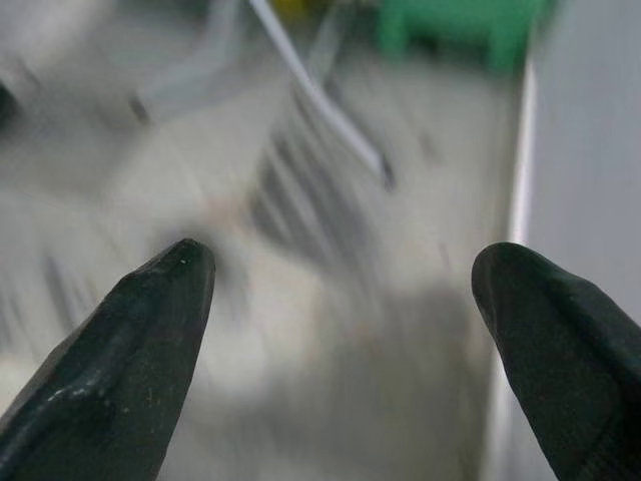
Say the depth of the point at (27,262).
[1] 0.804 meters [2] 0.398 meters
[1] 0.804 meters
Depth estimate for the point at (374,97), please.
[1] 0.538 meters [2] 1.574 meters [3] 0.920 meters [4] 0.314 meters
[3] 0.920 meters
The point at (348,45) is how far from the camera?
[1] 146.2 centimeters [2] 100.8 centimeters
[2] 100.8 centimeters
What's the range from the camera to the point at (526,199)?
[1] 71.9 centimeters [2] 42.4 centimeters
[1] 71.9 centimeters
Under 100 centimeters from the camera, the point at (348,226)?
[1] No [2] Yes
[2] Yes
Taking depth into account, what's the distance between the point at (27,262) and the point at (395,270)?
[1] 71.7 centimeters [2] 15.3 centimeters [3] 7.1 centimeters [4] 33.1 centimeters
[1] 71.7 centimeters
